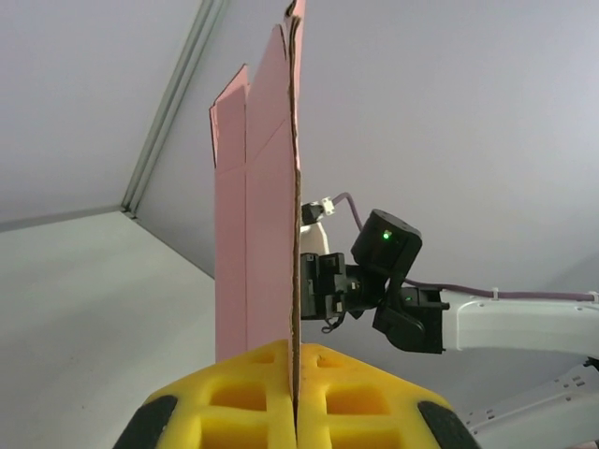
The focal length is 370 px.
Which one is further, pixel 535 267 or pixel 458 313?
pixel 535 267

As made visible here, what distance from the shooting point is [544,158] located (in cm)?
67.3

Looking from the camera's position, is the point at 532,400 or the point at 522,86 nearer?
the point at 532,400

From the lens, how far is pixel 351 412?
0.072 m

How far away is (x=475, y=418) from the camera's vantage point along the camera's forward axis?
1.413 feet

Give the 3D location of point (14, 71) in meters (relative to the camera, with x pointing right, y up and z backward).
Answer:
(-0.402, 0.218, -0.518)

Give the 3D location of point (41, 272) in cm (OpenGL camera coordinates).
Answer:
(-40.6, -7.7, -58.0)

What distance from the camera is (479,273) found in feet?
2.474

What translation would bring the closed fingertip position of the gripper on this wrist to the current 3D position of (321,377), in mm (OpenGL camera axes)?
(3, 5, 21)

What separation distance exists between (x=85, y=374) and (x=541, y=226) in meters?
0.804

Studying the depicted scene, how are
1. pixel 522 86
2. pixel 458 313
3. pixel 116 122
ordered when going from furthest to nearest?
pixel 116 122
pixel 522 86
pixel 458 313

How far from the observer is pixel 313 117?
0.777 meters

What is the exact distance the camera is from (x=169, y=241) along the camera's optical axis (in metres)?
0.922

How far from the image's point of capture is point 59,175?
0.694m

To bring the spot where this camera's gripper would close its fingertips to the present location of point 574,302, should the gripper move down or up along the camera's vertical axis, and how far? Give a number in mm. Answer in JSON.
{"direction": "down", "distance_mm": 44}

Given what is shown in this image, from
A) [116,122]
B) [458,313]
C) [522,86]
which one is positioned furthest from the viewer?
[116,122]

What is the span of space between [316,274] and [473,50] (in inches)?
21.74

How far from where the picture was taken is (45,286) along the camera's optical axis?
559 millimetres

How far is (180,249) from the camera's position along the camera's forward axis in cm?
91.5

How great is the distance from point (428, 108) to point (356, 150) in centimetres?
15.9

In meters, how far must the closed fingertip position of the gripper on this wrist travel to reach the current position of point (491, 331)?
0.358

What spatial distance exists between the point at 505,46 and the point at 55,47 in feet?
2.458

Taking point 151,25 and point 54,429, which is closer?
point 54,429

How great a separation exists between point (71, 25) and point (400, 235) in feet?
1.875

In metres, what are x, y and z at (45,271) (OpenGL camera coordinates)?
(-0.404, -0.076, -0.585)

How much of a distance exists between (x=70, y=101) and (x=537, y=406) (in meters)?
0.800

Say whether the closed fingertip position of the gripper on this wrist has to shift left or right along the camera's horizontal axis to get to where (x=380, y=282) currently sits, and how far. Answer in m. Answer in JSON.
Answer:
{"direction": "right", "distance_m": 0.092}
